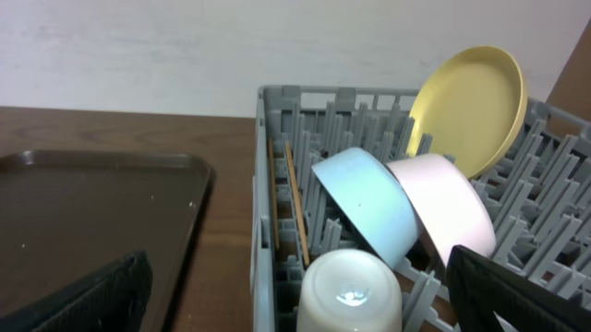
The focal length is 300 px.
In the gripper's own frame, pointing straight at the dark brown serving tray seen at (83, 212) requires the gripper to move down.
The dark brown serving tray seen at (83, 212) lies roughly 34.8 cm from the fingertips.
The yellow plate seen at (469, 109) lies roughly 38.0 cm from the fingertips.
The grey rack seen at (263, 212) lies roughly 13.0 cm from the fingertips.
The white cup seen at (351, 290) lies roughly 8.8 cm from the fingertips.
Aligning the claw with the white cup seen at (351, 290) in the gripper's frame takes 3.3 cm right and 6.3 cm down.
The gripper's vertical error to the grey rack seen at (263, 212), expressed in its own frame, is 5.4 cm down.
